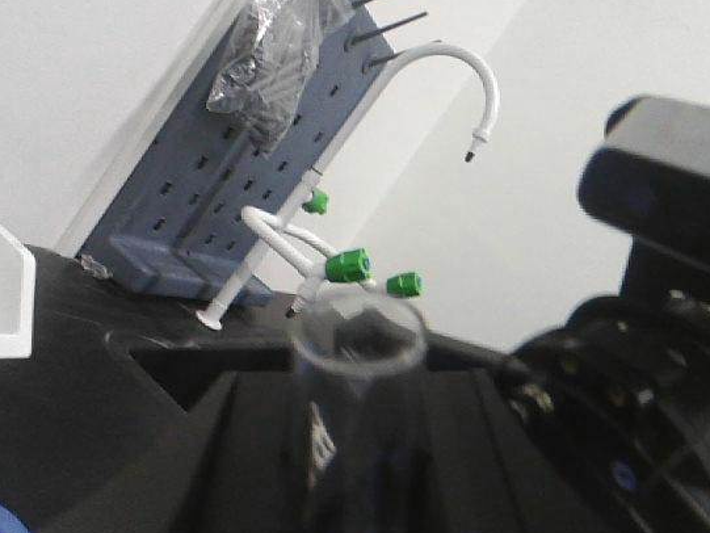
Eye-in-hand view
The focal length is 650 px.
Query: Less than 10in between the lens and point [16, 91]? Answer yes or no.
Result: no
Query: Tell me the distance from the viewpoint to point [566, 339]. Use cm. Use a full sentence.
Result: The camera is separated from point [566, 339] by 19.1cm.
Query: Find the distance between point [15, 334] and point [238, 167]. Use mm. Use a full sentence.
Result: distance from point [15, 334] to point [238, 167] is roughly 577mm
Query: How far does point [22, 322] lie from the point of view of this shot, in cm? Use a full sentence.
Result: From where the picture was taken, point [22, 322] is about 49.3cm away.
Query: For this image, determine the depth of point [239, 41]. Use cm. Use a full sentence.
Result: The camera is separated from point [239, 41] by 81.6cm.
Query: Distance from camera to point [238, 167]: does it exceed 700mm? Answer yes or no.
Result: yes
